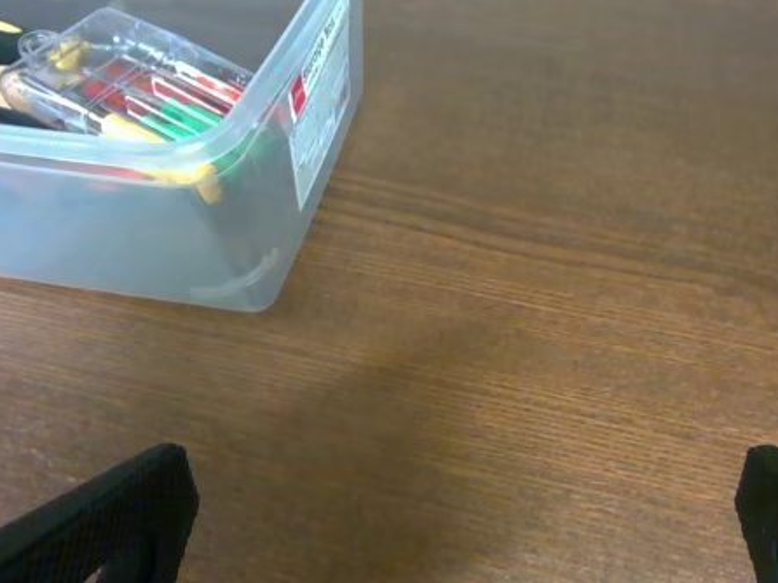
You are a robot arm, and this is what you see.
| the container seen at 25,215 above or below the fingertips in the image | Above |
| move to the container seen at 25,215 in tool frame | Left: 15.5 cm, up: 0.6 cm and forward: 11.3 cm |
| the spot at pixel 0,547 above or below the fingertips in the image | Below |
